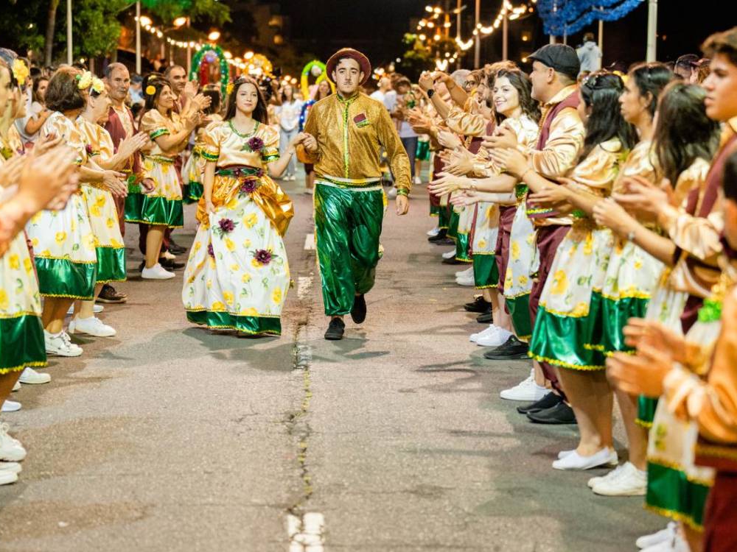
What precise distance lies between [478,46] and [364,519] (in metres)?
44.6

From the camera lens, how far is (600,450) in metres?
6.31

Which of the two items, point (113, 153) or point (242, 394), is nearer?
point (242, 394)

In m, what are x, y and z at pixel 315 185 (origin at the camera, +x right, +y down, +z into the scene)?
(-0.43, -0.75, 10.08)

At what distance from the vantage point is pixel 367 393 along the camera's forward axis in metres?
7.95

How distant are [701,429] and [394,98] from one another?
74.7 feet

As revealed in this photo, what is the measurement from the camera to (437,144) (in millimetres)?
13110

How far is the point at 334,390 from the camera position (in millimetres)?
8032

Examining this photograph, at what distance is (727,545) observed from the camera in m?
3.44

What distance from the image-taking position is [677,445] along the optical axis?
4.34 meters

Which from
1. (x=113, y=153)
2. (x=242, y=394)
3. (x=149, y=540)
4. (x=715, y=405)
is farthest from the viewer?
(x=113, y=153)

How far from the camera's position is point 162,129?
12318 millimetres

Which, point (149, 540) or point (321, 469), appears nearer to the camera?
point (149, 540)

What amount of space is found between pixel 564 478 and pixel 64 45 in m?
29.0

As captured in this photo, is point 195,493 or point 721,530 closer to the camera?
point 721,530

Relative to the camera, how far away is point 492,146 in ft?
20.4

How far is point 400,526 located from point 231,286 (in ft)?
15.7

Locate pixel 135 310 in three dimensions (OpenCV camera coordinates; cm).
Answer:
(-213, 32, 1124)

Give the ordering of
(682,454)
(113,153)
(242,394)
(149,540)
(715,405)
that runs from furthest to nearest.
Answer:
1. (113,153)
2. (242,394)
3. (149,540)
4. (682,454)
5. (715,405)

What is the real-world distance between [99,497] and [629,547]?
2.44m

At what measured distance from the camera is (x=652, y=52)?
14.0 meters

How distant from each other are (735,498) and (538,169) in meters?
3.28

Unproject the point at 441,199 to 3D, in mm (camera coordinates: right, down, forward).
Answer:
(845, -888, 14217)
